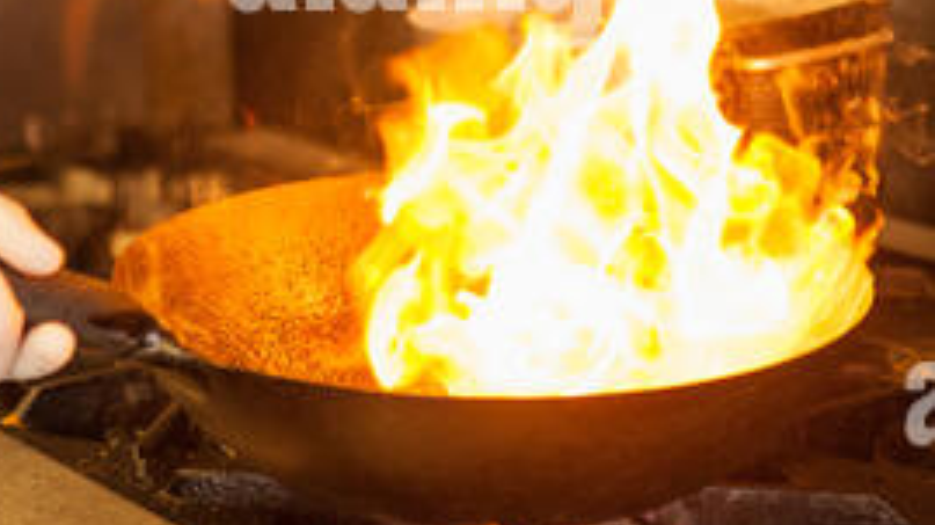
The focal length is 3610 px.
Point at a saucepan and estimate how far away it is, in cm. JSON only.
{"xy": [404, 446], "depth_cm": 153.8}
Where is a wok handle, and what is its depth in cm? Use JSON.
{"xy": [88, 311], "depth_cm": 166.8}
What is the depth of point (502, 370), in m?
1.67
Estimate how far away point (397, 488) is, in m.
1.56
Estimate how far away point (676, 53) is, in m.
1.80
